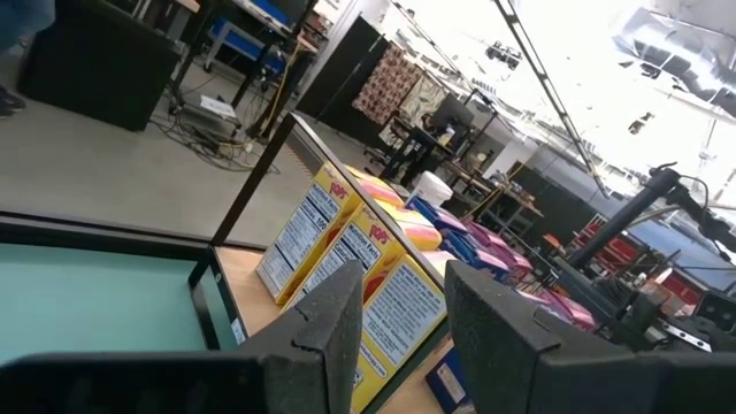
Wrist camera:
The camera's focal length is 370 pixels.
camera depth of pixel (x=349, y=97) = 4.7 metres.
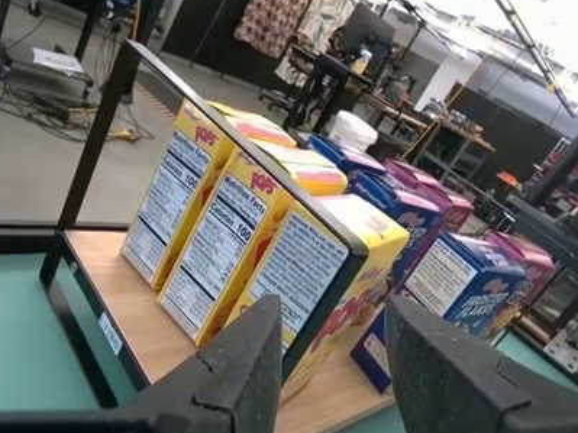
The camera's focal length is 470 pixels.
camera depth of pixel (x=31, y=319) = 0.3 metres.
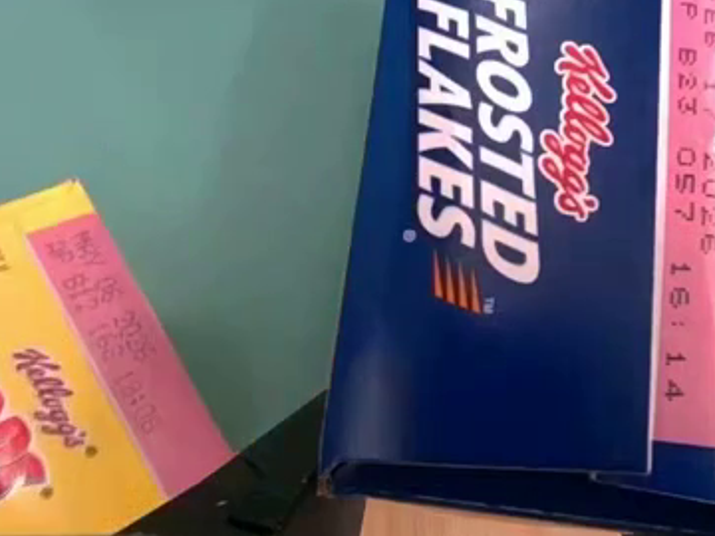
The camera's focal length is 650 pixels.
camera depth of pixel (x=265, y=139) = 0.3 metres.
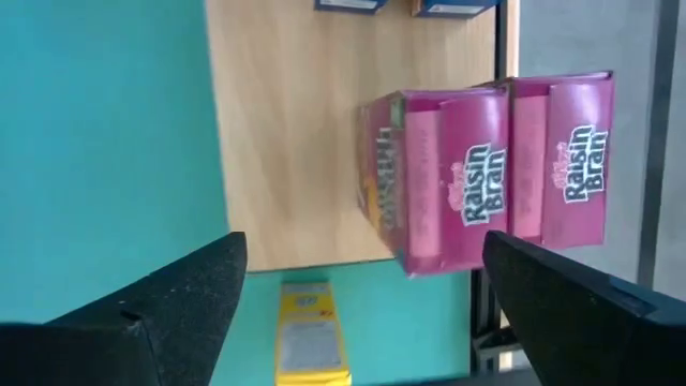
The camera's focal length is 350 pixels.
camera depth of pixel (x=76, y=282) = 0.3 metres.
